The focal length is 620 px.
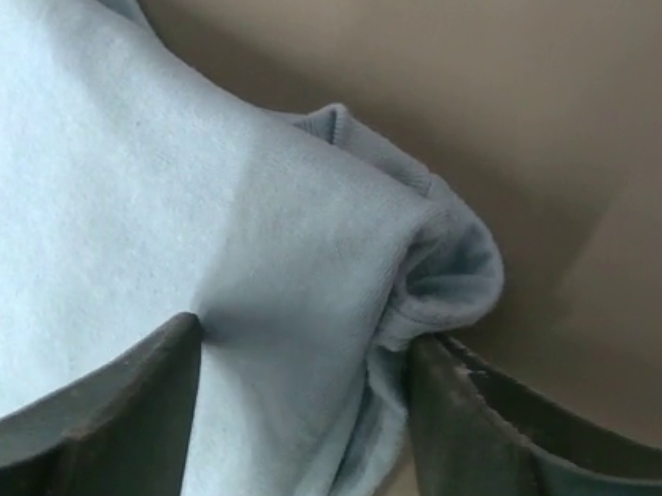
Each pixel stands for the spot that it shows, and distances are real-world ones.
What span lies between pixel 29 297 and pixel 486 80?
143 mm

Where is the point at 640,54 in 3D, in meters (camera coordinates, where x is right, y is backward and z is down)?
(0.058, -0.116, -0.036)

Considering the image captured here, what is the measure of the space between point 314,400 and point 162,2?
0.129 m

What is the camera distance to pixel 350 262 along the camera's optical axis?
0.397 ft

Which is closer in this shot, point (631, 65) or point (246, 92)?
point (631, 65)

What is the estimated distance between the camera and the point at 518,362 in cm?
13.7

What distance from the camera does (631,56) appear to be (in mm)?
117

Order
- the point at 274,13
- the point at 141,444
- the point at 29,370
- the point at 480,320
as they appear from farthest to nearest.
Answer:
the point at 29,370 → the point at 274,13 → the point at 480,320 → the point at 141,444

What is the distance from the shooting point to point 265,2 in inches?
6.47

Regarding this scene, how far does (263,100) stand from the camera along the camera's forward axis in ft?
0.553

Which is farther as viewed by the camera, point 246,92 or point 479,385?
point 246,92

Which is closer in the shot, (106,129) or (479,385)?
(479,385)

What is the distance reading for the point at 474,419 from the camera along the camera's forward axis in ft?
0.293

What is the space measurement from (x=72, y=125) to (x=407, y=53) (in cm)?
9.0

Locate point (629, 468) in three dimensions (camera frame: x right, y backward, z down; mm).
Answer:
(32, -66, 23)

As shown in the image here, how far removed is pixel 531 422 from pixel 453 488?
0.85 inches

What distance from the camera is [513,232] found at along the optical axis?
13.4cm

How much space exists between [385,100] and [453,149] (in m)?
0.021

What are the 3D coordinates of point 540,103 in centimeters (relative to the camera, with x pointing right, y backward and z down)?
(4.3, -12.8, -3.0)

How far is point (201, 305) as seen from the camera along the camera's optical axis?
145 mm

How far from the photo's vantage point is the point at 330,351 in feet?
0.418

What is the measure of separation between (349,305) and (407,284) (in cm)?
1.3

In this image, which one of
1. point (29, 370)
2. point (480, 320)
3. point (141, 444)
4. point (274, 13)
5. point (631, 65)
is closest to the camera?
point (141, 444)
